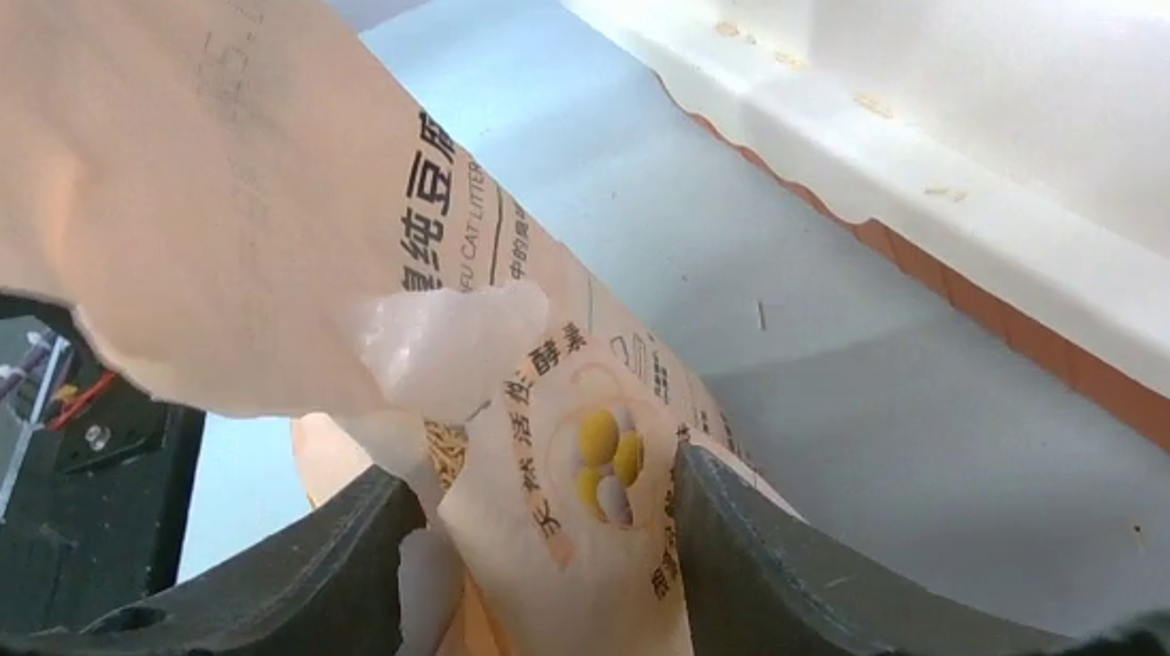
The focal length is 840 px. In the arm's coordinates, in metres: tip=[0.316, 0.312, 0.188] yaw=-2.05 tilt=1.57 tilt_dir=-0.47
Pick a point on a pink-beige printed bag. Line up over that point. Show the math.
Pink-beige printed bag: pixel (567, 429)
Where the gripper would land: (548, 461)
Error right in the picture ≈ 0.008 m
Error up in the picture ≈ -0.002 m
Picture right, in the arm's axes = (cos(yaw), sin(yaw)) = (cos(-2.05), sin(-2.05)) = (-0.461, -0.887)
Picture up, in the arm's axes = (-sin(yaw), cos(yaw)) = (0.887, -0.461)
Move = error right * picture right + error up * picture up = 0.008 * (-0.461, -0.887) + (-0.002) * (0.887, -0.461) = (-0.005, -0.006) m
Target = tip + move = (0.316, 0.312) + (-0.005, -0.006) = (0.311, 0.306) m
Length of the move = sqrt((-0.005)^2 + (-0.006)^2) = 0.008 m
Already lined up (within 0.02 m)? 0.008 < 0.02, so yes
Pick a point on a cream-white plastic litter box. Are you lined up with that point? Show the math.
Cream-white plastic litter box: pixel (930, 88)
Where the gripper would land: (548, 461)
Error right in the picture ≈ 0.097 m
Error up in the picture ≈ 0.123 m
Picture right, in the arm's axes = (cos(yaw), sin(yaw)) = (cos(-2.05), sin(-2.05)) = (-0.461, -0.887)
Picture up, in the arm's axes = (-sin(yaw), cos(yaw)) = (0.887, -0.461)
Move = error right * picture right + error up * picture up = 0.097 * (-0.461, -0.887) + 0.123 * (0.887, -0.461) = (0.064, -0.143) m
Target = tip + move = (0.316, 0.312) + (0.064, -0.143) = (0.380, 0.169) m
Length of the move = sqrt(0.064^2 + (-0.143)^2) = 0.157 m
Lined up (within 0.02 m)? 0.157 >= 0.02, so no
